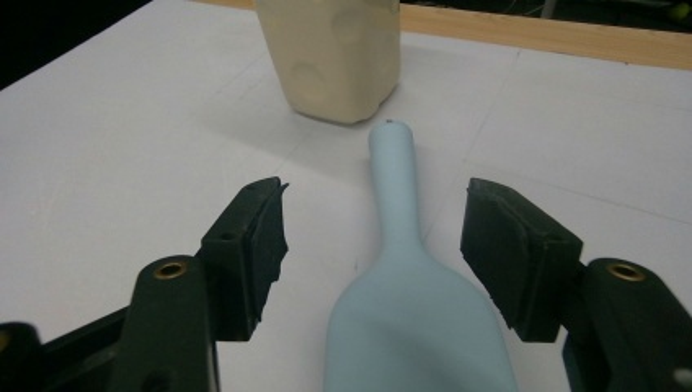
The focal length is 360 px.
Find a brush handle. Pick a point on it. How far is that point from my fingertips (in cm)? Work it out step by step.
Where the fingertips would meet: at (373, 216), depth ≈ 11.2 cm
Brush handle: at (392, 152), depth ≈ 21.9 cm
Forward = object depth - fingertip depth = 21.9 - 11.2 = 10.7 cm
Right of the fingertips ≈ 2.0 cm
Down from the fingertips ≈ -3.3 cm
Straight-line distance = √(forward² + right² + down²) = √(10.7² + 2.0² + (-3.3)²) = 11.4 cm
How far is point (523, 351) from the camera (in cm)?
16.3
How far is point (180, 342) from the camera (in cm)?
5.2
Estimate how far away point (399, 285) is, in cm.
15.5
